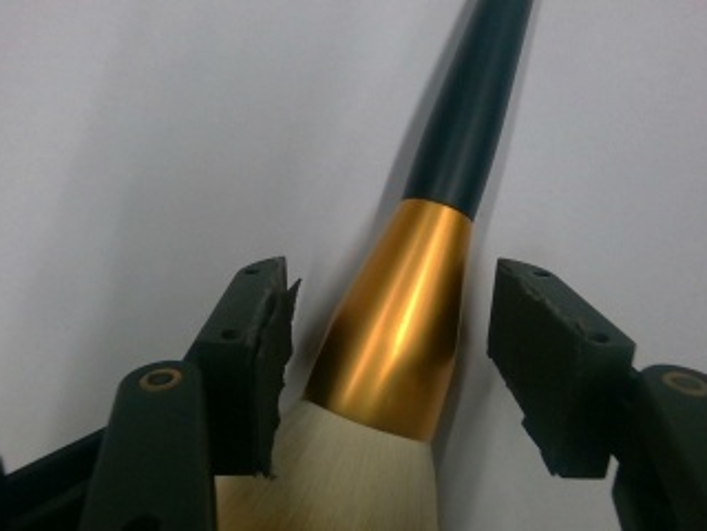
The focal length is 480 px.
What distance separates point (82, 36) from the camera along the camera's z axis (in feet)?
0.427

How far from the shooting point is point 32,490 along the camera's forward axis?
5.6 centimetres

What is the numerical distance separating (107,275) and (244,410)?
75mm

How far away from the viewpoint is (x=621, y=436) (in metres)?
0.067

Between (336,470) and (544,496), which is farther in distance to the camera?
(544,496)

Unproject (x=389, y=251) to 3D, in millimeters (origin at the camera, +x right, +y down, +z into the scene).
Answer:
(7, -3, 99)

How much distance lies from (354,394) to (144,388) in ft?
0.135

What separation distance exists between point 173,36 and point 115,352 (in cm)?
8.5

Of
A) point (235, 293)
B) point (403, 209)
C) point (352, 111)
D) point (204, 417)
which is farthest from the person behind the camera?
point (352, 111)

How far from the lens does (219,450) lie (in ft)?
0.227

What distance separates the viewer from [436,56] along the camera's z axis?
0.410 feet

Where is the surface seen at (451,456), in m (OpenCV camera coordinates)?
(0.023, 0.045, 0.114)

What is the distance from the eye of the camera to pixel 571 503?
112mm

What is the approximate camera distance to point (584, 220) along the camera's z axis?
0.390ft

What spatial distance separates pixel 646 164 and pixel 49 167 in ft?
0.506

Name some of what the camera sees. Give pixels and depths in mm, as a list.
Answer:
- brush [401, 321]: 95 mm

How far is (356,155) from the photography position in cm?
12.3

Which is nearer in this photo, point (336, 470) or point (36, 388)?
point (336, 470)
